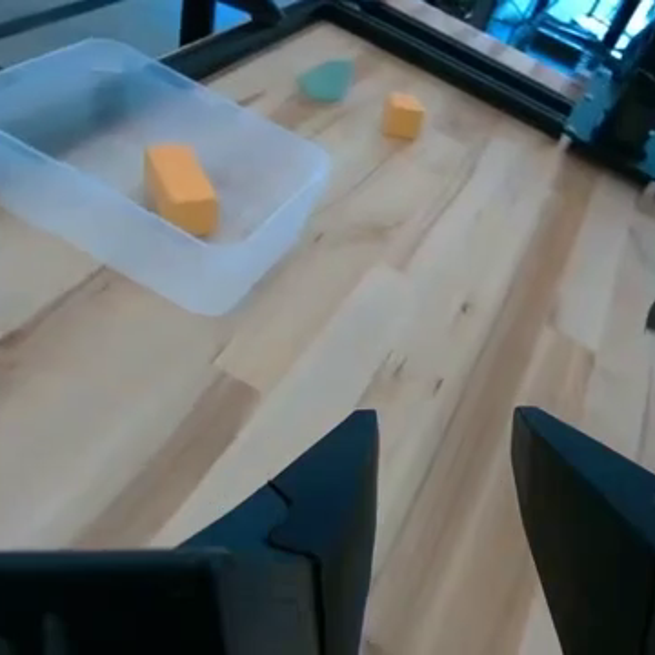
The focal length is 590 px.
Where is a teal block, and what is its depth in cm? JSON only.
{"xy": [324, 82], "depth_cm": 57.9}
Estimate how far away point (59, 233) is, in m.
0.36
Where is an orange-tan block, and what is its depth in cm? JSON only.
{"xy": [179, 188], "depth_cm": 37.6}
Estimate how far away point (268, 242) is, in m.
0.35
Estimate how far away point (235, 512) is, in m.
0.07
